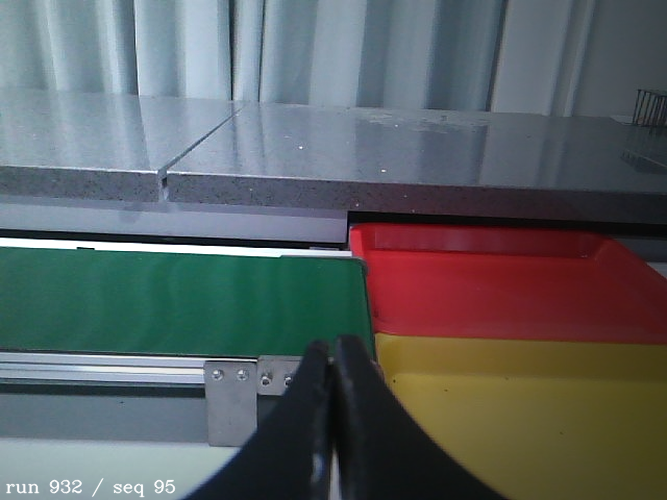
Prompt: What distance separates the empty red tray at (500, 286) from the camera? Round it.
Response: 57 centimeters.

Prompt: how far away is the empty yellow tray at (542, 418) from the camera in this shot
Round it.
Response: 38 centimeters.

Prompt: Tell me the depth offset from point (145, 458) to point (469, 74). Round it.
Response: 85 centimeters.

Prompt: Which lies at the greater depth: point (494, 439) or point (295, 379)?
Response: Point (494, 439).

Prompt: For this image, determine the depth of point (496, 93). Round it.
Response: 118 centimeters.

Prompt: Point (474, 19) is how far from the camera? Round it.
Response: 114 centimeters.

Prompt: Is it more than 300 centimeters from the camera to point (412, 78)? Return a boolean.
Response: False

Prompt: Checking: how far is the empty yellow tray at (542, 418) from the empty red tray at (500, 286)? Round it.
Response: 21 centimeters.

